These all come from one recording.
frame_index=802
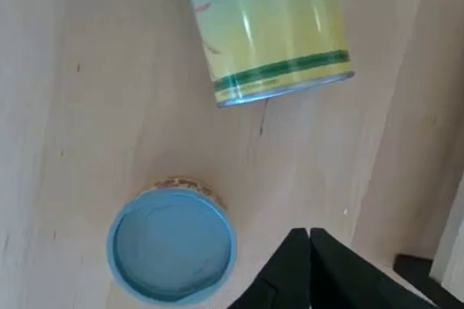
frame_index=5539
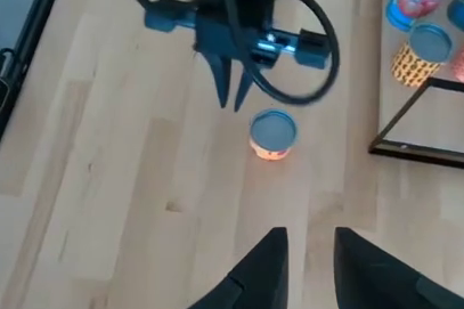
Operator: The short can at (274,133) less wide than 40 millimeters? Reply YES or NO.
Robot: NO
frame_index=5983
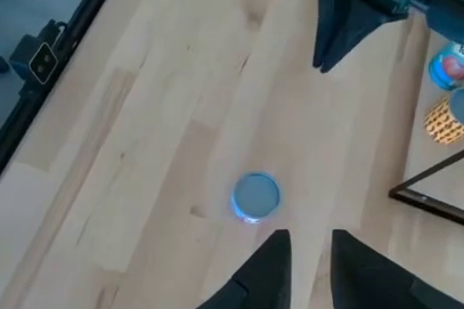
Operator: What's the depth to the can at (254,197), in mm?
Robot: 506 millimeters
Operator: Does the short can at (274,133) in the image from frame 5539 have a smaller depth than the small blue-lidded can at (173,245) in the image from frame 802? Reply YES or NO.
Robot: NO
